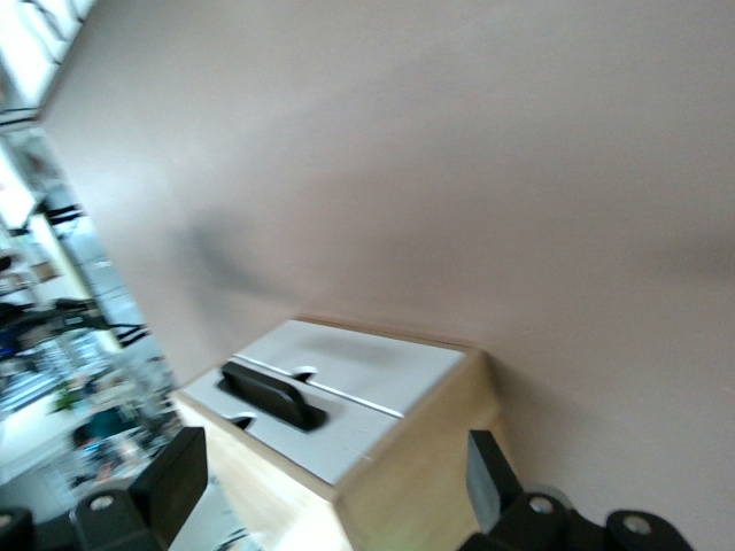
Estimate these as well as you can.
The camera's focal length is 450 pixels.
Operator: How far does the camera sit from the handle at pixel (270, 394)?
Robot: 0.424 metres
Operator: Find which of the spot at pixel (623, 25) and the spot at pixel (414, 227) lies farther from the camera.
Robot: the spot at pixel (414, 227)
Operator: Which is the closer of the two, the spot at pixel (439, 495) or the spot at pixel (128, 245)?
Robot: the spot at pixel (439, 495)
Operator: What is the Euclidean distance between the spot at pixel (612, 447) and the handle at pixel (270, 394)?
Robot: 0.308 metres
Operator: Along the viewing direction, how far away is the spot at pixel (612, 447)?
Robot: 0.377 metres
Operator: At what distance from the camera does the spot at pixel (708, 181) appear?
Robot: 0.248 metres
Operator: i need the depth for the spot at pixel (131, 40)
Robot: 0.659 metres
